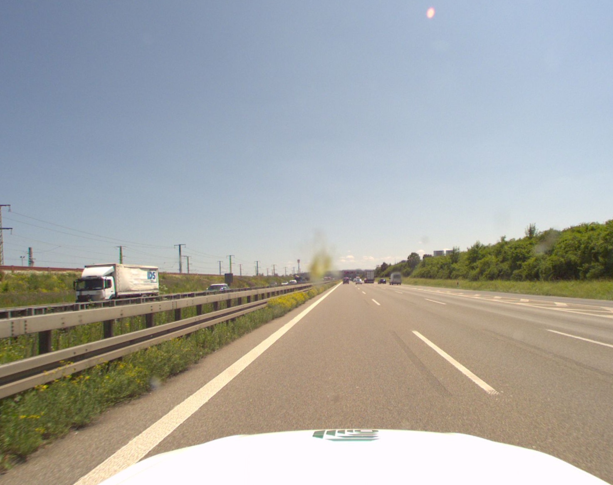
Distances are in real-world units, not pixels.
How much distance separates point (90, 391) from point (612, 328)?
1218 cm

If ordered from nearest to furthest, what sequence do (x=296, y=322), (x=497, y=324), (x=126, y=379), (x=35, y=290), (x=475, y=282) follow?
(x=126, y=379) → (x=497, y=324) → (x=296, y=322) → (x=35, y=290) → (x=475, y=282)

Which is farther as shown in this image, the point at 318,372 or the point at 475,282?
the point at 475,282

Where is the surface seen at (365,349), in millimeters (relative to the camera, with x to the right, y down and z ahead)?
(1281, 2215, 8242)

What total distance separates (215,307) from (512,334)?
8070mm

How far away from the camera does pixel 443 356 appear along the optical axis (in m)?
7.13

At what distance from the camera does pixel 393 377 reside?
5.78 metres

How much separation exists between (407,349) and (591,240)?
35995 millimetres

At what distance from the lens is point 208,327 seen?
10.3 m

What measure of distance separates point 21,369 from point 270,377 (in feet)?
10.2

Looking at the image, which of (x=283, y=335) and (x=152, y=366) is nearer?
(x=152, y=366)

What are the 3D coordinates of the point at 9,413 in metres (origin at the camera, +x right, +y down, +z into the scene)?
(-2.84, 1.63, 4.03)

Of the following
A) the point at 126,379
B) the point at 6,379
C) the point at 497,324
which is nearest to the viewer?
the point at 6,379

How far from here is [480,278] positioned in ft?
183

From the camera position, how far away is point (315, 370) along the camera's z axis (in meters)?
6.40

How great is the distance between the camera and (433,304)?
21.1m

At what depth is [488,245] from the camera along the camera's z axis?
7164cm

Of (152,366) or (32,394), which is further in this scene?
(152,366)

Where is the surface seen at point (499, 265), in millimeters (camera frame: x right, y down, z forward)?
(26681, 3176, 53055)

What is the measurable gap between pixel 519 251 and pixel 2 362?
54.4 meters

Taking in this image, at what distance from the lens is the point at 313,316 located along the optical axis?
15.9m

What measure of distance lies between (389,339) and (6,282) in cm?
4106

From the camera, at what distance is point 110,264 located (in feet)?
116
